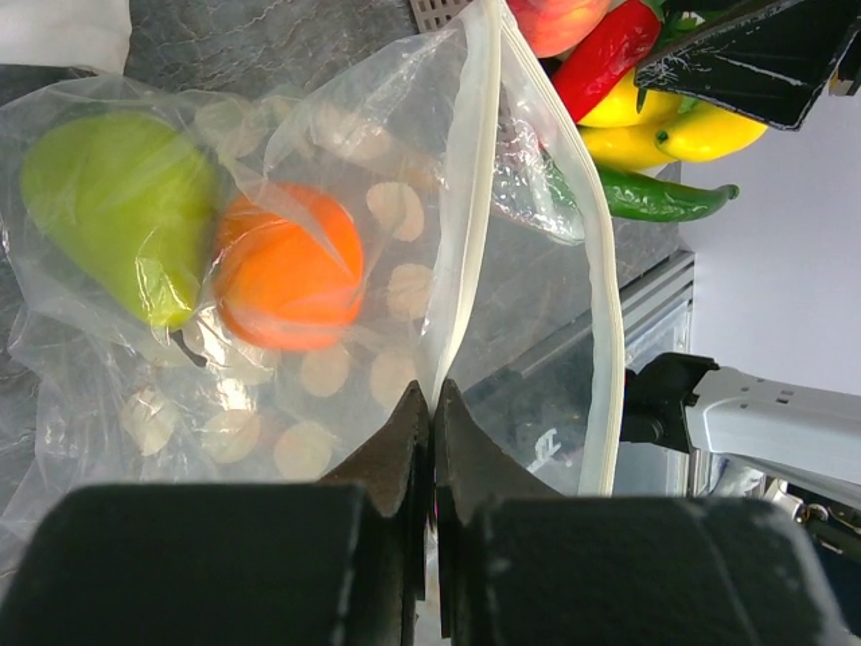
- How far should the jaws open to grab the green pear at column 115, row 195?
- 83 millimeters, roughly.
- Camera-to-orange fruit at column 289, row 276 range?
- Roughly 224 millimeters.
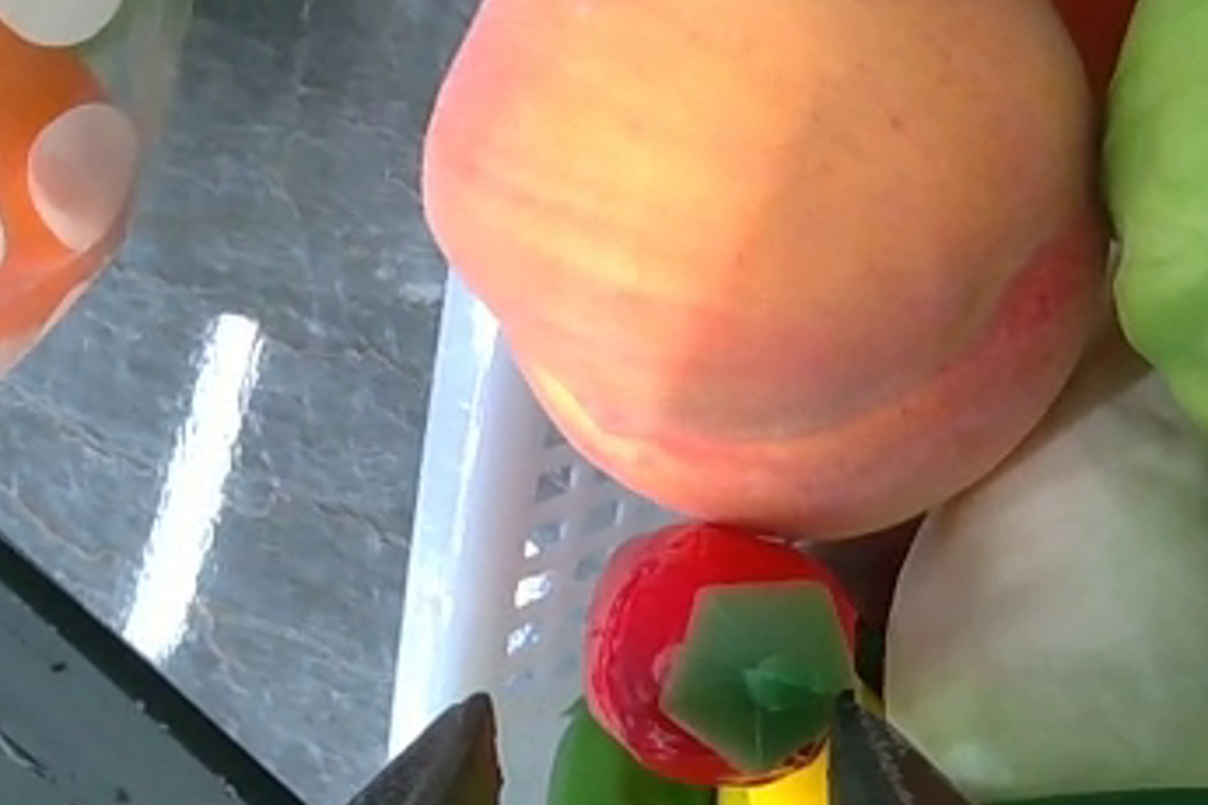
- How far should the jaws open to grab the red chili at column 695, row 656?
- 30 millimeters, roughly.
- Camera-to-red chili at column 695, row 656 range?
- Roughly 146 millimeters.
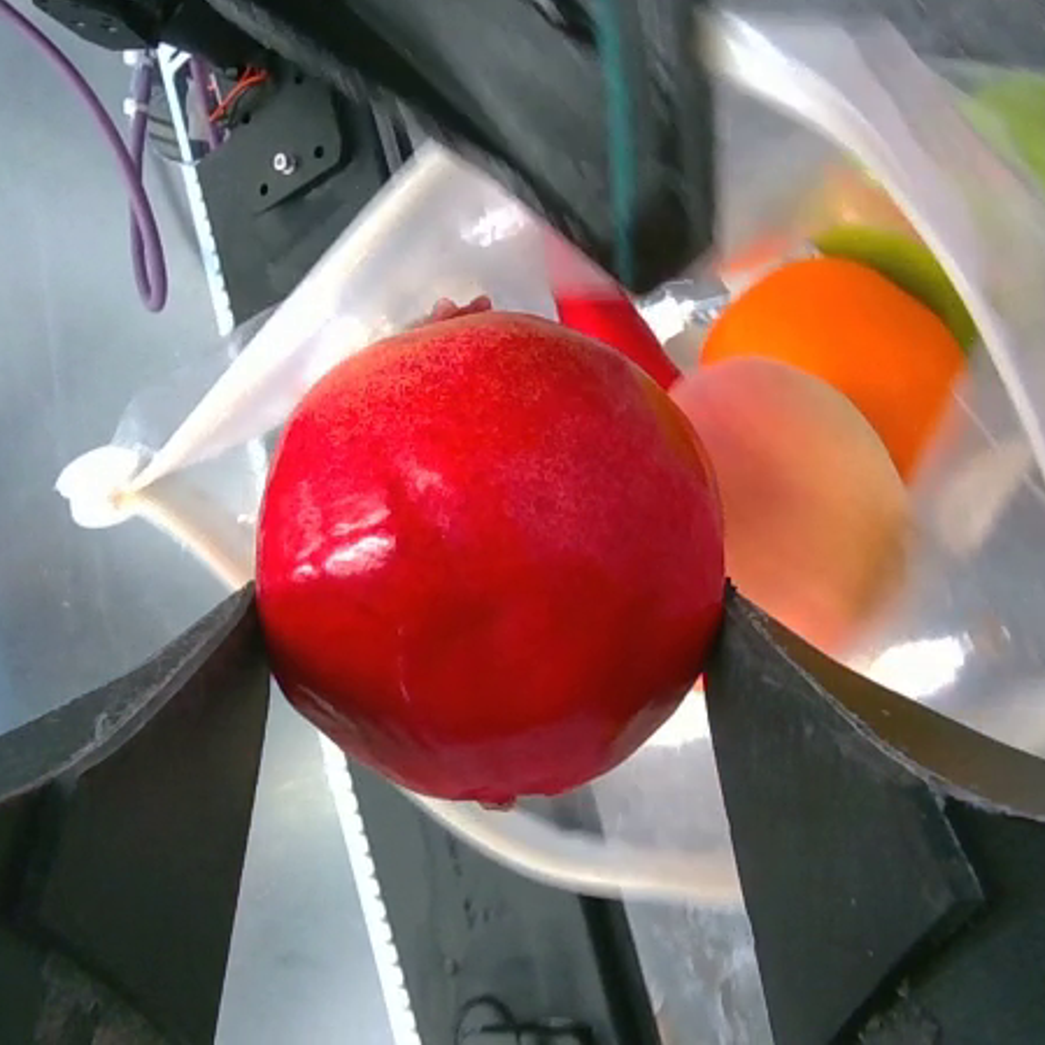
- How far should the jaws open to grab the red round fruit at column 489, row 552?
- 67 millimeters, roughly.
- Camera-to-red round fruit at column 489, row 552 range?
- Roughly 115 millimeters.
